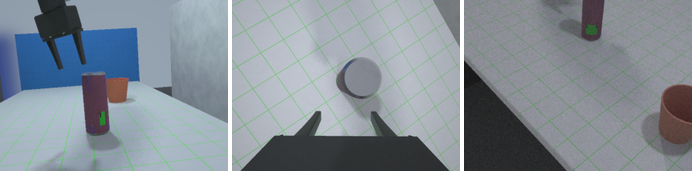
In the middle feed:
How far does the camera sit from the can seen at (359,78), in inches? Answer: 6.2 inches
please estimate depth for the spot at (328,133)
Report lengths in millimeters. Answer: 287 millimeters
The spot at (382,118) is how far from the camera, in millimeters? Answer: 303 millimeters
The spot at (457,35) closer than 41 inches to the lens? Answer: yep
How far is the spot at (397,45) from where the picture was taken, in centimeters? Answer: 30.7 centimeters
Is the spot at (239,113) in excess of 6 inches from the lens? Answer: yep
